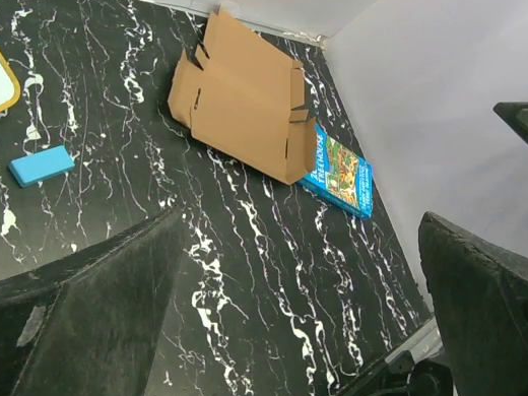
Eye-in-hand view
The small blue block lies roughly 41.6 centimetres from the fingertips.
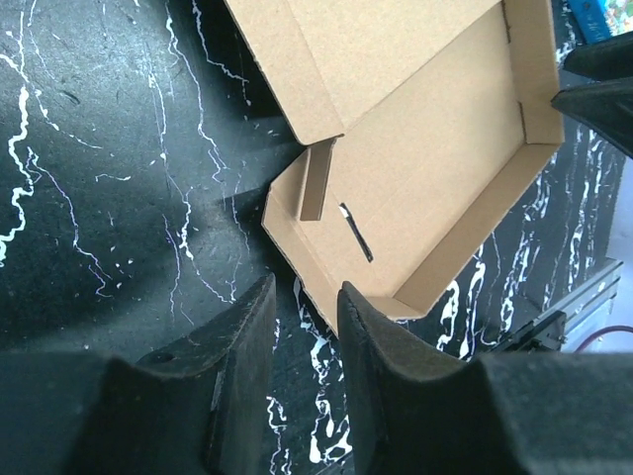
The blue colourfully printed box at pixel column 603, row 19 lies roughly 38.0 centimetres from the fingertips.
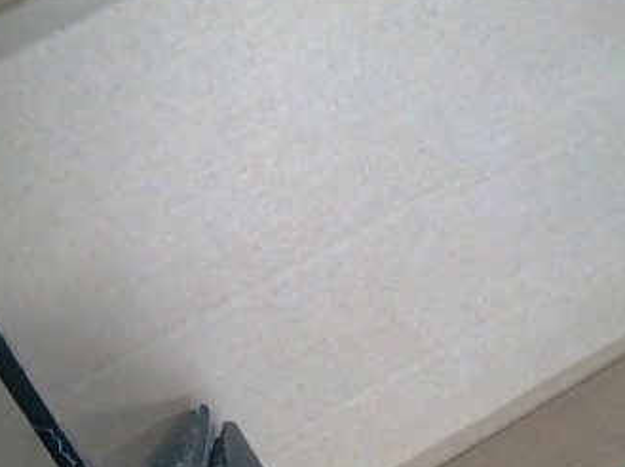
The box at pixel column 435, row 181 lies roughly 6.8 centimetres from the fingertips.
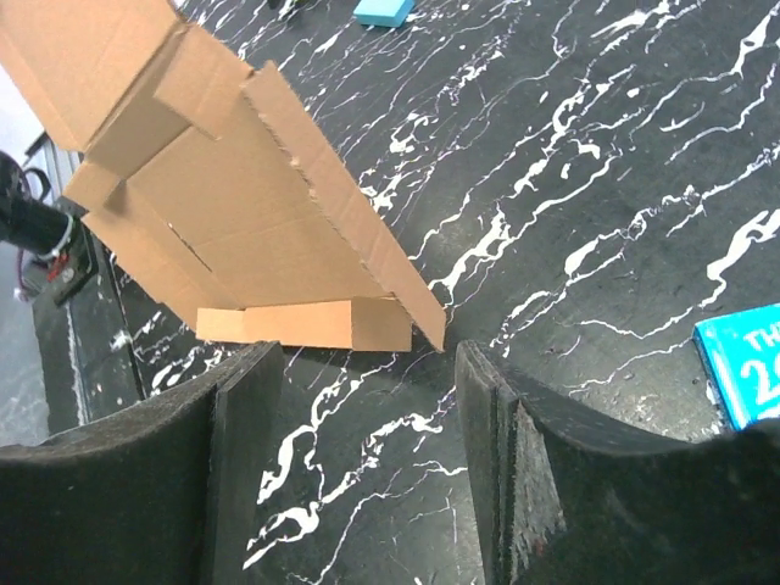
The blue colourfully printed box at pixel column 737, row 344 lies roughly 17.8 centimetres from the fingertips.
